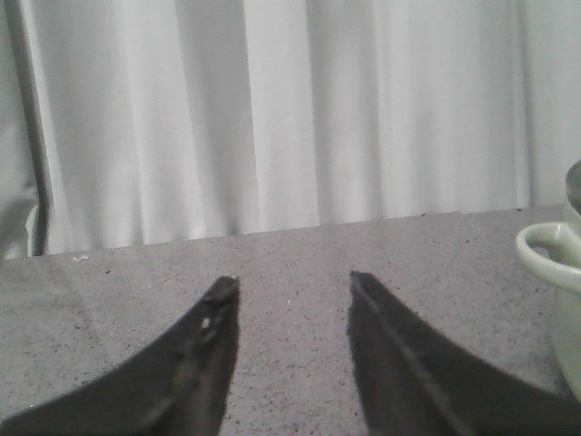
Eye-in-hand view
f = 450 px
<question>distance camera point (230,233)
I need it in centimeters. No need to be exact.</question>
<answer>Somewhere near 71 centimeters.</answer>
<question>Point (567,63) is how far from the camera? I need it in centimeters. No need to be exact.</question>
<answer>Point (567,63) sits about 57 centimeters away.</answer>
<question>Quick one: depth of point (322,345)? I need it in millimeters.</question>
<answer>401 millimeters, roughly.</answer>
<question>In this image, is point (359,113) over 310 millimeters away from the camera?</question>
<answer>Yes</answer>
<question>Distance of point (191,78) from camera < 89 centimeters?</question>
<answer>Yes</answer>
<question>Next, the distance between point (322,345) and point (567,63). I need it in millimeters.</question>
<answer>About 476 millimeters apart.</answer>
